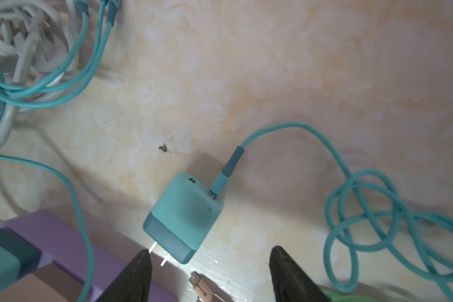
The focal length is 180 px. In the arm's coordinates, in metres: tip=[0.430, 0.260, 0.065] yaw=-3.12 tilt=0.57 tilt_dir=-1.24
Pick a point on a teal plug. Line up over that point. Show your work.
Teal plug: at (186, 211)
Spot straight below the gripper: (220, 225)
Gap right in the image ≈ -0.020 m
Gap up in the image ≈ 0.015 m
Image right, in the arm's axes = (cos(yaw), sin(yaw)) = (cos(-3.12), sin(-3.12)) = (-1.000, -0.022)
Image up, in the arm's axes = (-sin(yaw), cos(yaw)) = (0.022, -1.000)
Move = gap right * image right + gap up * image up = -0.020 * (-1.000, -0.022) + 0.015 * (0.022, -1.000) = (0.020, -0.015) m
Target = tip + move = (0.430, 0.260) + (0.020, -0.015) = (0.450, 0.245) m
Distance to move = sqrt(0.020^2 + (-0.015)^2) = 0.025 m
Lined up already (within 0.02 m)? 0.025 >= 0.02, so no
